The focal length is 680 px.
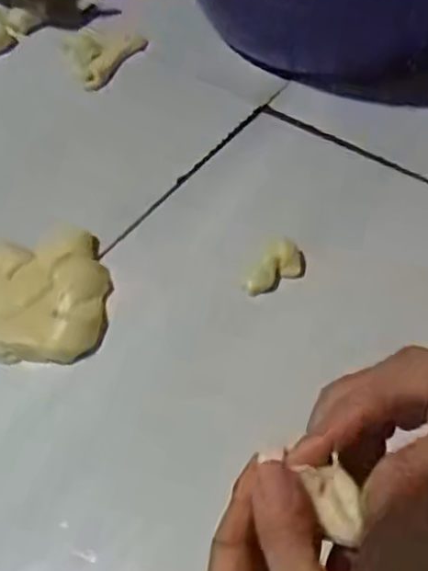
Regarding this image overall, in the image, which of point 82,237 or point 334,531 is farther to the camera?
point 82,237

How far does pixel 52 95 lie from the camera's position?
2.448 ft

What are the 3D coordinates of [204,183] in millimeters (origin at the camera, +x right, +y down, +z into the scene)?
(-8, -92, 608)

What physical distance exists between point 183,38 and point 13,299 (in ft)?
1.161

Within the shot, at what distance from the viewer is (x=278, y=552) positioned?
0.985ft

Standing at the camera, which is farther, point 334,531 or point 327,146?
point 327,146

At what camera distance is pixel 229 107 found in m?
0.710

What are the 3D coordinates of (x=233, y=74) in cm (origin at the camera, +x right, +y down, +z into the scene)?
(2.1, -22.7, 72.1)

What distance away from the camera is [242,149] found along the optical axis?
2.032 feet

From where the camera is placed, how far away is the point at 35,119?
2.499ft

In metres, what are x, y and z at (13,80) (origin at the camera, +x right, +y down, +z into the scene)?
(-0.211, -0.220, 0.745)

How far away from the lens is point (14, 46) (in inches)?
29.41

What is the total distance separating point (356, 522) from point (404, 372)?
75 mm

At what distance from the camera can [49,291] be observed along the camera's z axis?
53.4cm

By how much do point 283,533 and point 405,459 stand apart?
6.8 centimetres

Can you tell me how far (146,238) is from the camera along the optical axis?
23.14 inches

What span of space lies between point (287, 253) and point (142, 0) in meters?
0.392

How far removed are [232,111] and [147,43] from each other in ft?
0.393

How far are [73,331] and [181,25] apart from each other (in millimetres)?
383

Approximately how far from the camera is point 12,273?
0.555 meters

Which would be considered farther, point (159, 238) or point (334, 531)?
point (159, 238)
